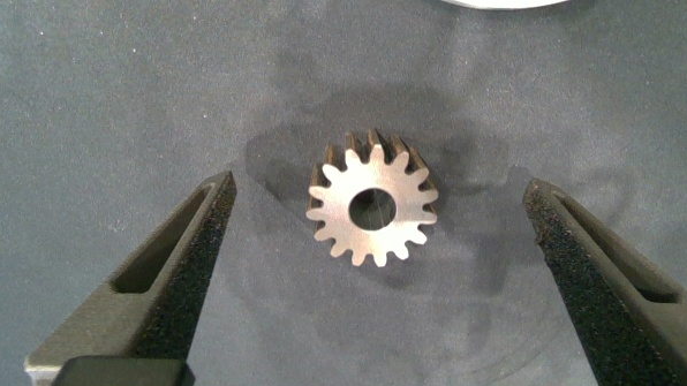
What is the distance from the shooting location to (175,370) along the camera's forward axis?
6.1cm

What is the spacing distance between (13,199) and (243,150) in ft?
0.300

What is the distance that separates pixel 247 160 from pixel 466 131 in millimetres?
81

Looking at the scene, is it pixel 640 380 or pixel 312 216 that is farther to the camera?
pixel 312 216

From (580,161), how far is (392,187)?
0.080 meters

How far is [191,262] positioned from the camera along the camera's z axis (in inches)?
3.58

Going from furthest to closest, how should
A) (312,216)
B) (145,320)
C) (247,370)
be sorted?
(247,370), (312,216), (145,320)

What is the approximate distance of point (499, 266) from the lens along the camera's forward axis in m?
0.159

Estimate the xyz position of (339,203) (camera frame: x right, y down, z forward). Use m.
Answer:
(-0.001, 0.003, 0.119)

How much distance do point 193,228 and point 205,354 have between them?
109mm

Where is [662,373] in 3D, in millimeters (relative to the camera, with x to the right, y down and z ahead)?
(57, 32, 65)

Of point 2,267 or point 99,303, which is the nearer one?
point 99,303

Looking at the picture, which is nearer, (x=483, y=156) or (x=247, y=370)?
(x=483, y=156)

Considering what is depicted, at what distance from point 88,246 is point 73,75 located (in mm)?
67

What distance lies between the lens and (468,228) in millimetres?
152

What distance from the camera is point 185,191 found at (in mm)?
143

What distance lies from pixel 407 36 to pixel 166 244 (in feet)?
0.316

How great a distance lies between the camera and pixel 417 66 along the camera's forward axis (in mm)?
127

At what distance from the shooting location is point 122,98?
5.07 inches

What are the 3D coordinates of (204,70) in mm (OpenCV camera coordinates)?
(-46, -41, 126)

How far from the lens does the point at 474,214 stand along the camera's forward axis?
149 mm

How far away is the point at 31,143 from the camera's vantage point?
13.4 centimetres

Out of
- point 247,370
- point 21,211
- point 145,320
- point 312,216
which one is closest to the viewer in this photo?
point 145,320
